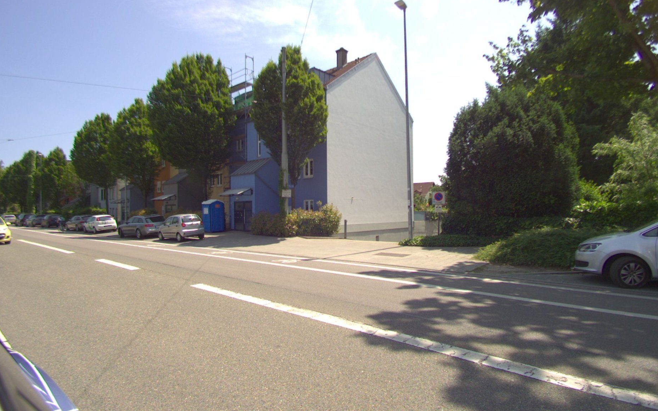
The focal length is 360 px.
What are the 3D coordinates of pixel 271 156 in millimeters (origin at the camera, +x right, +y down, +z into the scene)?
(-3626, -2993, 22150)

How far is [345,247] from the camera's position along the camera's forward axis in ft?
50.1

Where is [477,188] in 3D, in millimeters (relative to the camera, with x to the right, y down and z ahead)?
(6122, -670, 14783)

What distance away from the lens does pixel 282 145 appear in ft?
74.1

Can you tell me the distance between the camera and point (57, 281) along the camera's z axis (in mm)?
7472

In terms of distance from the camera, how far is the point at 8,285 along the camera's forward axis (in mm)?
7194

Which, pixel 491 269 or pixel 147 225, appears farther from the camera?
pixel 147 225

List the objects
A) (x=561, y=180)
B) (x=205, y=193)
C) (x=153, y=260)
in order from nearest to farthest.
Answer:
(x=153, y=260) < (x=561, y=180) < (x=205, y=193)

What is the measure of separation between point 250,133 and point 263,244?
1185 centimetres

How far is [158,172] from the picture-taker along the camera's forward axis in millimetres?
39572

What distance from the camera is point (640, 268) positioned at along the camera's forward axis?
7036mm

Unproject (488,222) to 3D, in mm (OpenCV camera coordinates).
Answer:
(6573, 701, 14801)

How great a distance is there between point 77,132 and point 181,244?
31.2 metres

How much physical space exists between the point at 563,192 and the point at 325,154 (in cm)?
1343

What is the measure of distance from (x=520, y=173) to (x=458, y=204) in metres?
2.80

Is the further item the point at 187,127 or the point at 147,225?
the point at 187,127

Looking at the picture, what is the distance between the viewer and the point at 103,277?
793 cm

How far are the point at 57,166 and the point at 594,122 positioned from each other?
65433mm

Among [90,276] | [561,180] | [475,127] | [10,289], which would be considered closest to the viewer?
[10,289]

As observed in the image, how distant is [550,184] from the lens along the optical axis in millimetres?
13411

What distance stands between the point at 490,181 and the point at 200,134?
1948 centimetres

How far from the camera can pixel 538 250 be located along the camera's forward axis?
396 inches

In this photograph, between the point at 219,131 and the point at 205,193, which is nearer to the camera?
the point at 219,131
